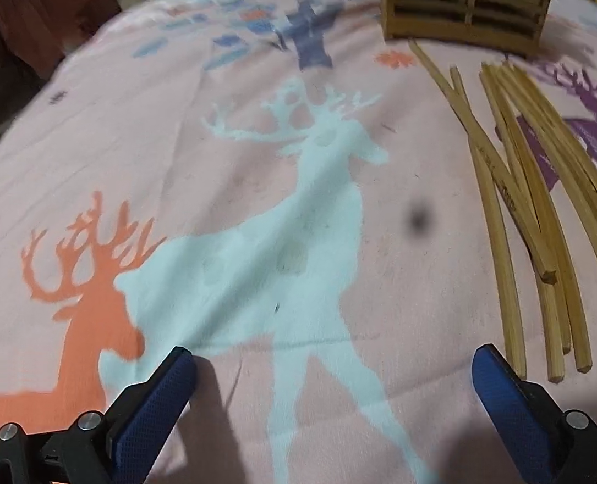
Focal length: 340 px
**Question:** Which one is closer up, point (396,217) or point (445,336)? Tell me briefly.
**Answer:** Comparing point (396,217) with point (445,336), the nearer to the camera is point (445,336).

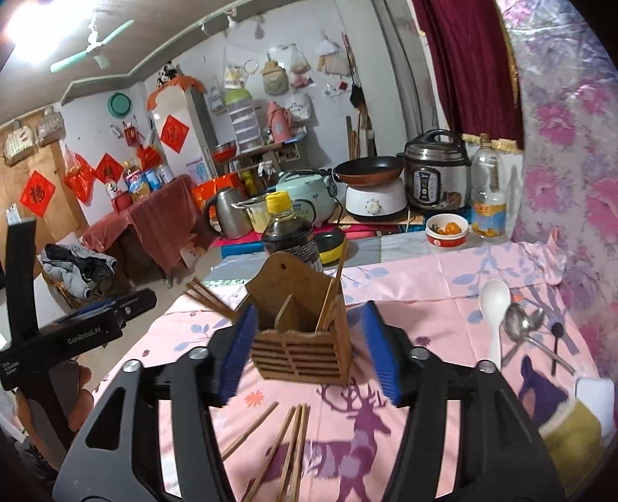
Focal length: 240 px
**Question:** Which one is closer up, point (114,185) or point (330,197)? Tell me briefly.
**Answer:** Comparing point (114,185) with point (330,197), the nearer to the camera is point (330,197).

